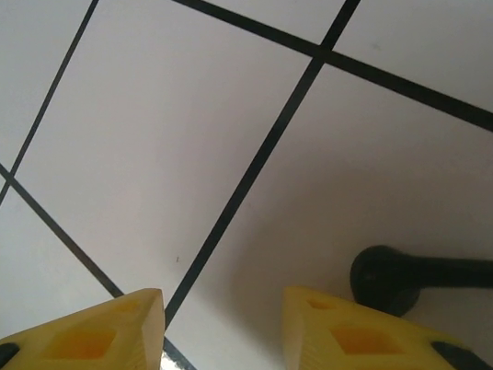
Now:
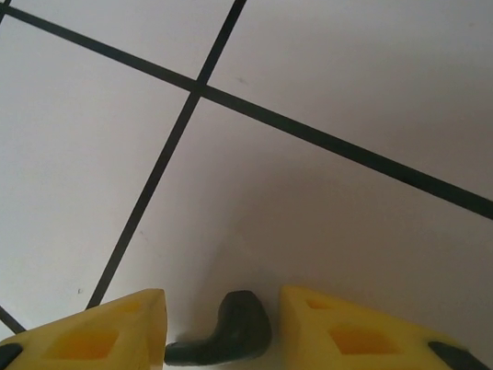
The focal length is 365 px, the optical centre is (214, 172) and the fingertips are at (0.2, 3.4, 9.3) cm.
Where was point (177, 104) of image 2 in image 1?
[296, 71]
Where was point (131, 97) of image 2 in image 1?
[242, 62]
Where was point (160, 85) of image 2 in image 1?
[276, 49]
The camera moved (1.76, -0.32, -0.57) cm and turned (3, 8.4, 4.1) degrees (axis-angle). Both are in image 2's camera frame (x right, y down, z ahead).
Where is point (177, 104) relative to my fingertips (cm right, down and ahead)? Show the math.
Same point in image 1: (296, 71)
Lens distortion: small
Without the rotation = (296, 71) rotated by (-3, -8.4, -4.1) degrees = (234, 90)
Disparity in x = 234 - 177 = 57 px
Pixels from centre = 234 - 214 = 20 px
Depth = (focal length * move right - pixels from centre * move ahead) / disparity = (365 * 1.76 - 20 * (-0.57)) / 57 = (642.4 - (-11.4)) / 57 = 653.8 / 57 = 11.5 cm
Right of the camera = (x - centre x) * depth / focal length = (177 - 214) * 11.5 / 365 = -1.2 cm
Down from the camera = (y - centre y) * depth / focal length = (104 - 172) * 11.5 / 365 = -2.1 cm
From the fingertips = (right, down, depth) - fingertips = (-1.2, -2.1, 11.5) - (0.2, 3.4, 9.3) = (-1.4, -5.5, 2.2) cm
If I closed now, would that point be between the fingertips? no
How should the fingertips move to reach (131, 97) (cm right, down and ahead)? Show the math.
Same point in image 1: (242, 62)
Lens distortion: small
Without the rotation = (242, 62) rotated by (-3, -8.4, -4.1) degrees = (181, 83)
Disparity in x = 181 - 131 = 50 px
Pixels from centre = 181 - 214 = -33 px
Depth = (focal length * move right - pixels from centre * move ahead) / disparity = (365 * 1.76 - (-33) * (-0.57)) / 50 = (642.4 - 18.81) / 50 = 623.59 / 50 = 12.5 cm
Right of the camera = (x - centre x) * depth / focal length = (131 - 214) * 12.5 / 365 = -2.8 cm
Down from the camera = (y - centre y) * depth / focal length = (97 - 172) * 12.5 / 365 = -2.6 cm
From the fingertips = (right, down, depth) - fingertips = (-2.8, -2.6, 12.5) - (0.2, 3.4, 9.3) = (-3.0, -6.0, 3.2) cm
If I closed now, would that point be between the fingertips? no
